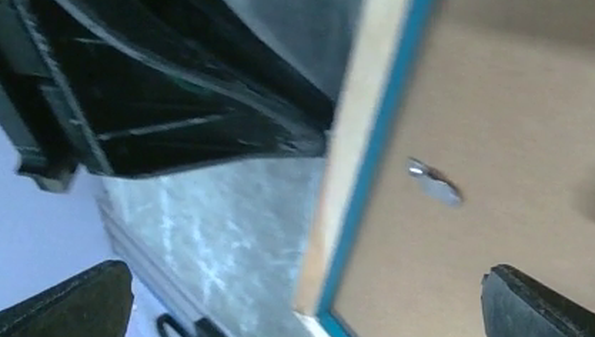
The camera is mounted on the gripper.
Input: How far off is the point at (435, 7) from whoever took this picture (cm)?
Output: 16.7cm.
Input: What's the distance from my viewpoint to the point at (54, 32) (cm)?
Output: 18.2cm.
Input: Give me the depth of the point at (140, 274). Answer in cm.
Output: 63.5cm.
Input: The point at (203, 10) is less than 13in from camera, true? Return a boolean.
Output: True
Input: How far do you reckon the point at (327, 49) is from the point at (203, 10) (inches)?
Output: 1.9in.
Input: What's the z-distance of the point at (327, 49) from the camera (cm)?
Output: 23.2cm.
